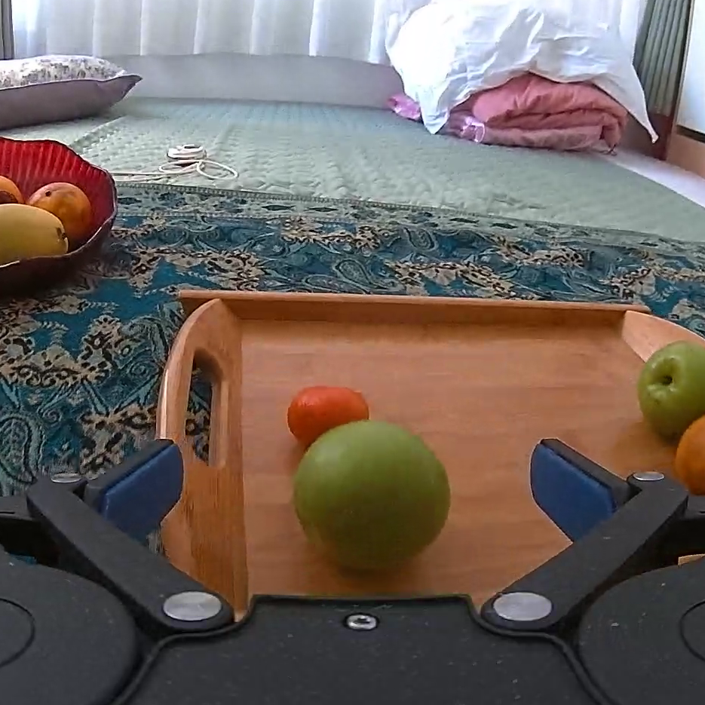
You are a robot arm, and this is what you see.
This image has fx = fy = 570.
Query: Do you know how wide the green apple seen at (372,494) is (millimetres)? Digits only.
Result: 54
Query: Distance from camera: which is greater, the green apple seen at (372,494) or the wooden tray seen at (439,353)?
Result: wooden tray
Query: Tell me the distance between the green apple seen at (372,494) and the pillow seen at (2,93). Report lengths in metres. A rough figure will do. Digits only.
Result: 1.27
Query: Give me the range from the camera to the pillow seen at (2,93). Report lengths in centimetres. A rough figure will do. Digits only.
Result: 100
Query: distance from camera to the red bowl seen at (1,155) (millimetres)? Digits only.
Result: 472
